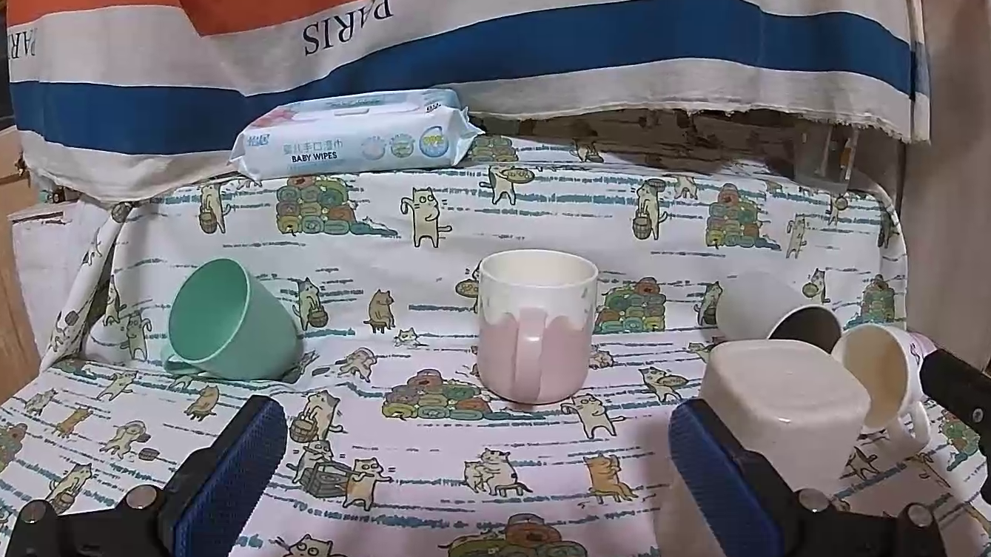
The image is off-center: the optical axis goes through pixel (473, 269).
Where is the green cup located with respect to the camera? Answer as x, y, z in cm, with axes x right, y down, z forward.

(-22.3, 4.1, 33.9)

Report x, y, z in cm for the pink-and-white mug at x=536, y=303, relative to the camera, with axes x right, y down, z forward.

(3.8, 2.2, 27.8)

